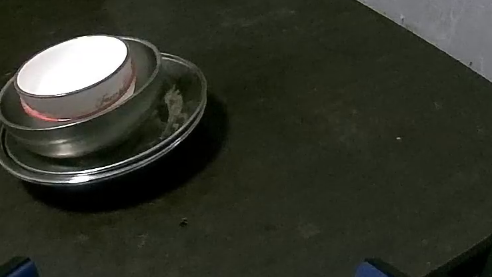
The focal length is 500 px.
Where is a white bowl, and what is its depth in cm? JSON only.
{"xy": [81, 75], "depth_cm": 32.7}
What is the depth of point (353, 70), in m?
0.43
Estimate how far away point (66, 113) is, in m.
0.32
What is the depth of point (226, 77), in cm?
44.5
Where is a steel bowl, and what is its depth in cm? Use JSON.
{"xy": [89, 135], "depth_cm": 31.8}
